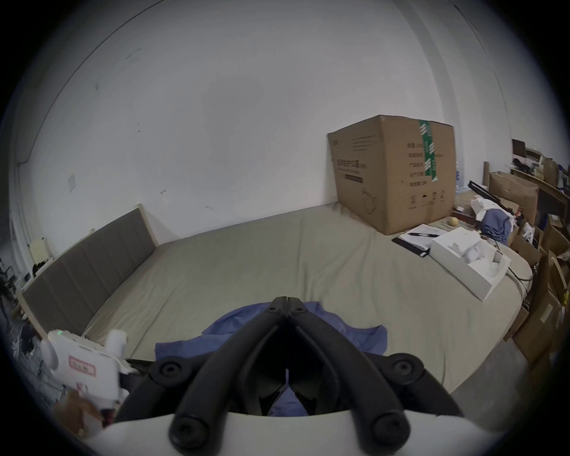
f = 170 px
Tell me how far into the scene point (391, 199) sits, measured from the camera. In centimetres, please. A rough figure will do. Spell it out. -> fifty-nine centimetres
How far away from the viewer does point (361, 116) sit, in centimetres? A rough figure will do. Spell it out. -> ninety-eight centimetres
How much distance separates the camera from point (367, 252), in centimetres? A rough figure will do. Spell it out. -> fifty-seven centimetres
Is it point (255, 204) or point (394, 162) that's closer to the camera? -> point (394, 162)
How far do you reckon point (391, 199) is from point (371, 139), in centimetres? A rough figure will do. Spell it out. -> twenty-six centimetres
How much distance lies between point (255, 204) and point (394, 162), point to point, in centimetres? A rough figure will do. Spell it out. -> eighty-nine centimetres
Tell me which of point (326, 335) and point (371, 139) is more distant from the lens. -> point (371, 139)
